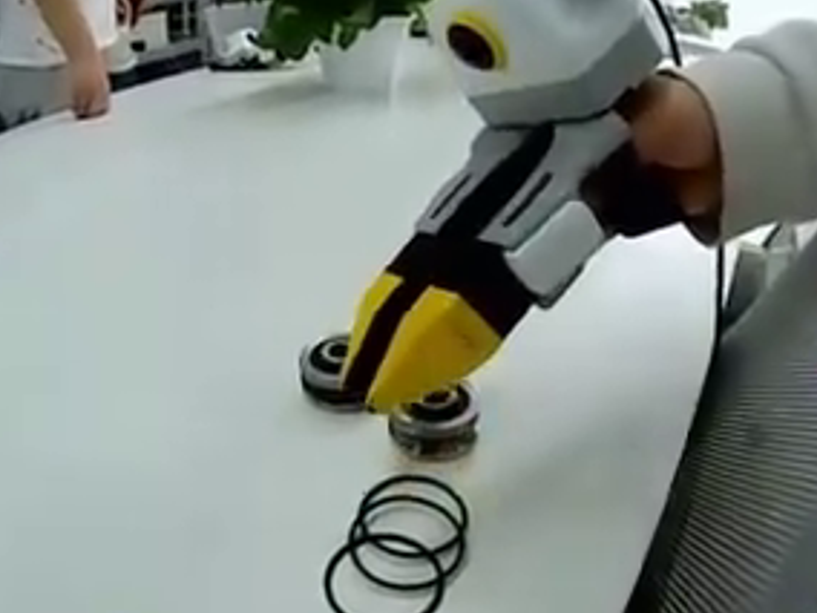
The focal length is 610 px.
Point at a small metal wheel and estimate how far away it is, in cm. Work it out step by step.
Pixel: (435, 430)
Edge pixels: (400, 447), (475, 410)
Apparent size = sqrt((475 - 400)^2 + (447 - 410)^2) = 84 px
Real size: about 3.7 cm
Distance from the camera = focal length * real size / apparent size = 610 * 3.7 / 84 = 26.9 cm
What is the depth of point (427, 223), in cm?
24.4
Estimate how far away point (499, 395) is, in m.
0.30
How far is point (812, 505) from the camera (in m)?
0.21
